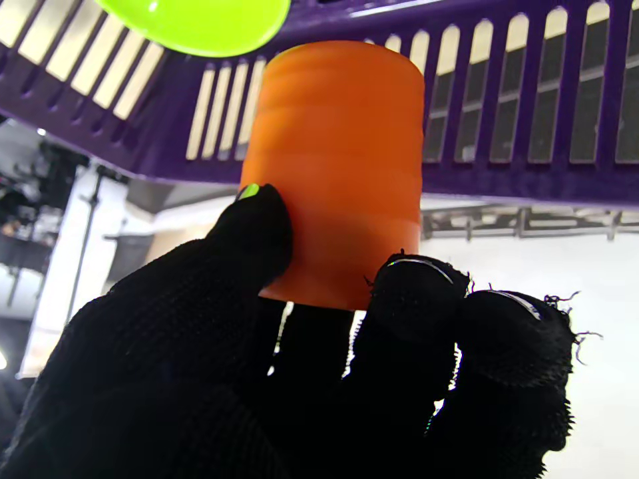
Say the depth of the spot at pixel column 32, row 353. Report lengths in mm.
approximately 2297mm

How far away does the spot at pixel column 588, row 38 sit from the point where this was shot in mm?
approximately 240mm

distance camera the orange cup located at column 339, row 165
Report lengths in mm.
approximately 120mm

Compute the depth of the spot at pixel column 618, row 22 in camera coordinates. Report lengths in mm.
approximately 234mm

